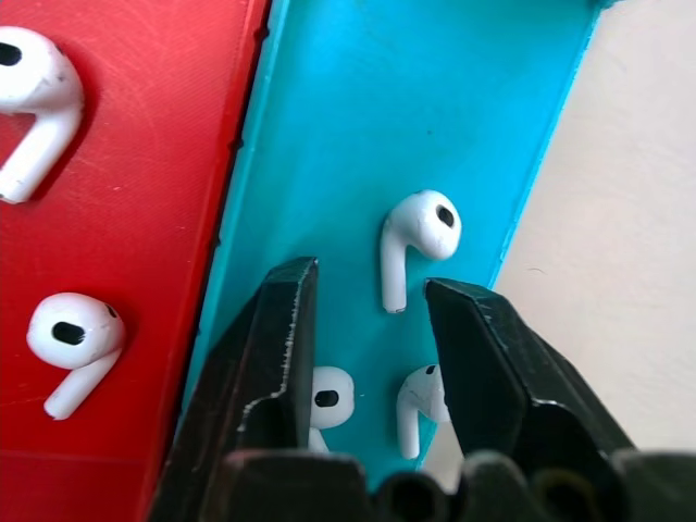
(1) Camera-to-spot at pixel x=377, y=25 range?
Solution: Roughly 9.0 cm
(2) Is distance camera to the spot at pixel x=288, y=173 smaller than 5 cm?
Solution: No
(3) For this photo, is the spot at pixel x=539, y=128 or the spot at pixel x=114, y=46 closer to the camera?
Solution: The spot at pixel x=114, y=46
